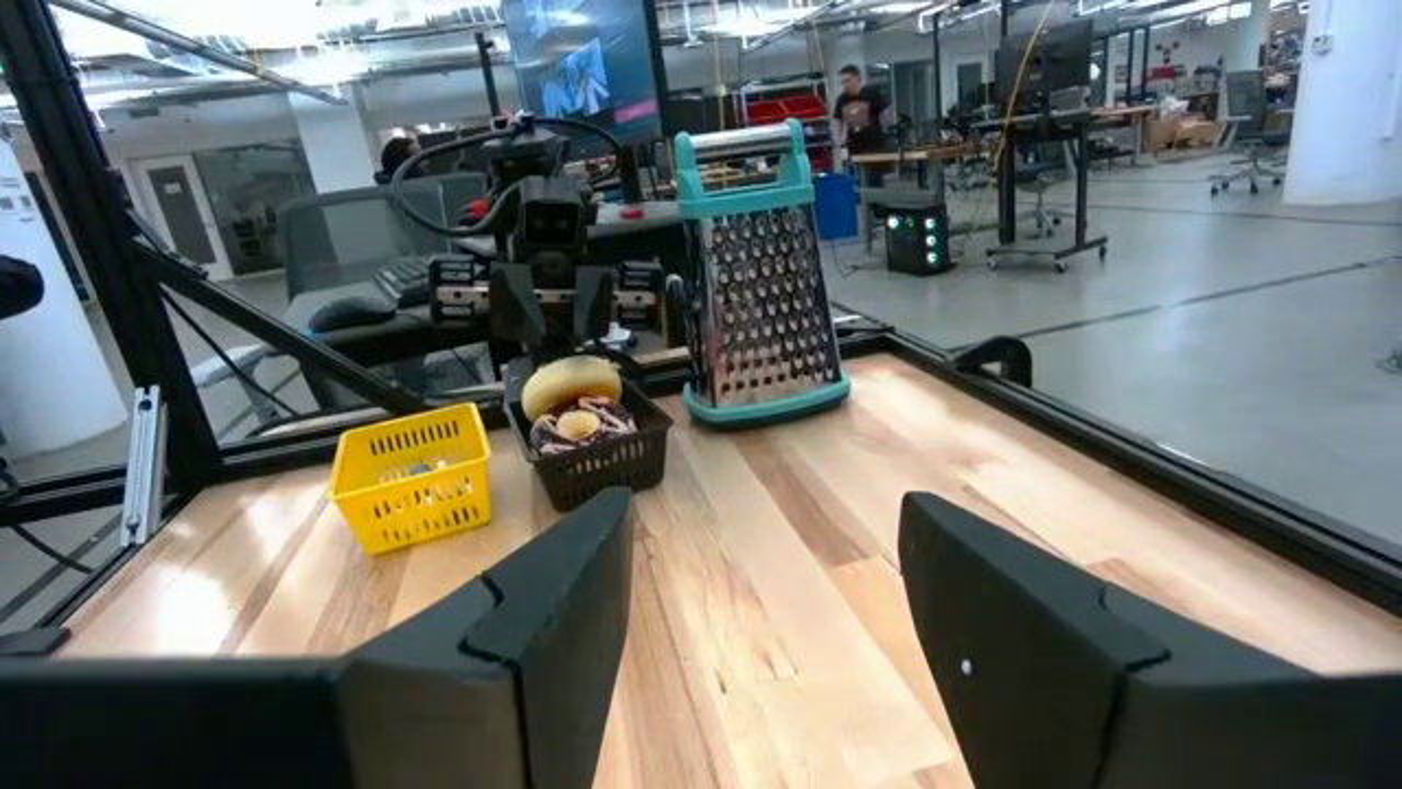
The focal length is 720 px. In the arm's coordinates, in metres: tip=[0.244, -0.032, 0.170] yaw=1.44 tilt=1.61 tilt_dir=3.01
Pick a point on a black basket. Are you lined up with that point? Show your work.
Black basket: pixel (625, 461)
Where the gripper would land if lowered vertically: below the image
Error right in the image ≈ -0.090 m
Error up in the image ≈ 0.398 m
Image right, in the arm's axes = (cos(yaw), sin(yaw)) = (cos(1.44), sin(1.44)) = (0.130, 0.991)
Image up, in the arm's axes = (-sin(yaw), cos(yaw)) = (-0.991, 0.130)
Move = error right · image right + error up · image up = -0.090 · (0.130, 0.991) + 0.398 · (-0.991, 0.130) = (-0.406, -0.037) m
Goal = tip + move = (0.244, -0.032) + (-0.406, -0.037) = (-0.162, -0.069) m
Distance to move = √((-0.406)² + (-0.037)²) = 0.408 m
Lined up (within 0.02 m)? 0.408 ≥ 0.02, so no
